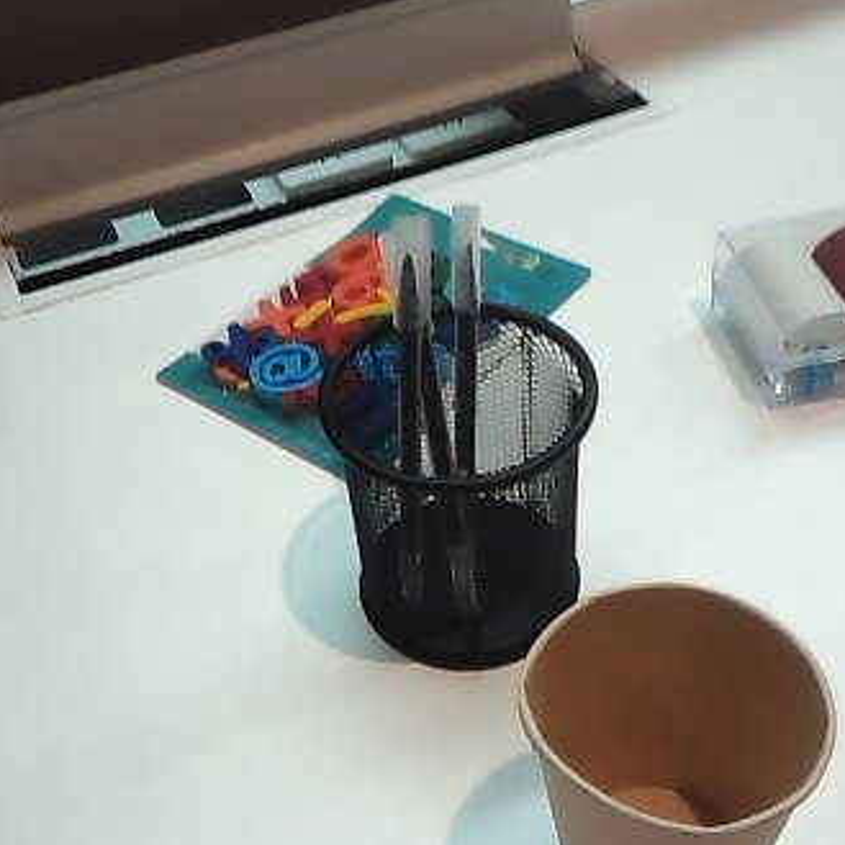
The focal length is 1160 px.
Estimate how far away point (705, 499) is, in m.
0.463
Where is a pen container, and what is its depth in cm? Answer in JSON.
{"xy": [458, 496], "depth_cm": 34.9}
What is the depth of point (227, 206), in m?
0.644
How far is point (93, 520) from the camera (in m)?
0.481
